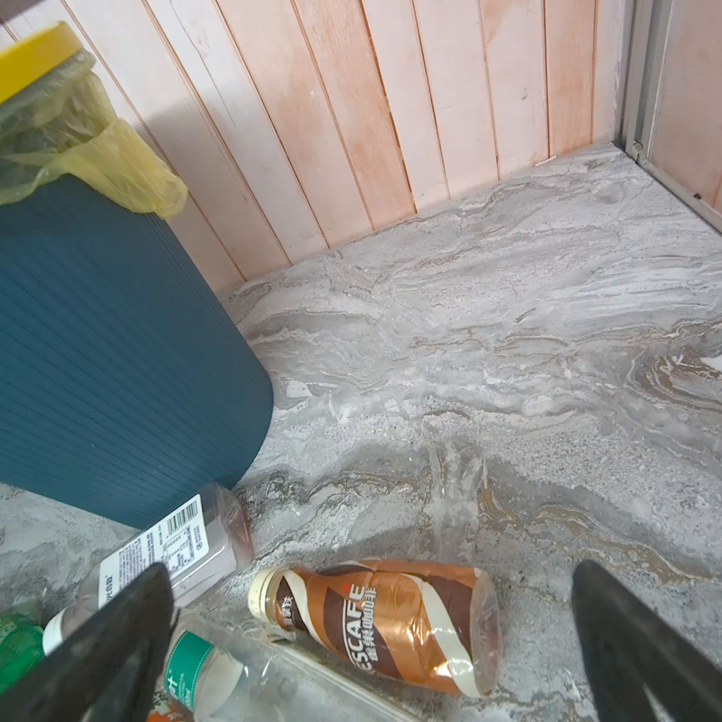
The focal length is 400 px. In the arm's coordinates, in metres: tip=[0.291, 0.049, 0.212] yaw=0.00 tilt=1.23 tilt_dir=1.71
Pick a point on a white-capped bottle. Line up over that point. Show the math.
White-capped bottle: pixel (200, 539)
Going straight down, the gripper lands at: (474, 667)
Offset right in the picture ≈ -0.195 m
Offset up in the picture ≈ 0.083 m
Picture right, in the arm's axes = (cos(yaw), sin(yaw)) = (cos(0.00), sin(0.00)) = (1.000, 0.000)
Picture up, in the arm's axes = (-sin(yaw), cos(yaw)) = (0.000, 1.000)
Move = offset right × picture right + offset up × picture up = -0.195 × (1.000, 0.000) + 0.083 × (0.000, 1.000) = (-0.195, 0.083) m
Target = tip + move = (0.291, 0.049) + (-0.195, 0.083) = (0.096, 0.132) m
Distance to move = √((-0.195)² + 0.083²) = 0.212 m
Lined up before the move (within 0.02 m)? 0.212 ≥ 0.02, so no
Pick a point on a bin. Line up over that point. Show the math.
Bin: pixel (35, 347)
Going straight down, the gripper lands at: (474, 667)
Offset right in the picture ≈ -0.194 m
Offset up in the picture ≈ 0.128 m
Picture right, in the arm's axes = (cos(yaw), sin(yaw)) = (cos(0.00), sin(0.00)) = (1.000, 0.000)
Picture up, in the arm's axes = (-sin(yaw), cos(yaw)) = (0.000, 1.000)
Move = offset right × picture right + offset up × picture up = -0.194 × (1.000, 0.000) + 0.128 × (0.000, 1.000) = (-0.194, 0.128) m
Target = tip + move = (0.291, 0.049) + (-0.194, 0.128) = (0.097, 0.177) m
Distance to move = √((-0.194)² + 0.128²) = 0.232 m
Lined up before the move (within 0.02 m)? 0.232 ≥ 0.02, so no
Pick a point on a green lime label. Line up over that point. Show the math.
Green lime label: pixel (191, 648)
Going straight down, the gripper lands at: (474, 667)
Offset right in the picture ≈ -0.177 m
Offset up in the picture ≈ 0.018 m
Picture right, in the arm's axes = (cos(yaw), sin(yaw)) = (cos(0.00), sin(0.00)) = (1.000, 0.000)
Picture up, in the arm's axes = (-sin(yaw), cos(yaw)) = (0.000, 1.000)
Move = offset right × picture right + offset up × picture up = -0.177 × (1.000, 0.000) + 0.018 × (0.000, 1.000) = (-0.177, 0.018) m
Target = tip + move = (0.291, 0.049) + (-0.177, 0.018) = (0.114, 0.067) m
Distance to move = √((-0.177)² + 0.018²) = 0.178 m
Lined up before the move (within 0.02 m)? 0.178 ≥ 0.02, so no
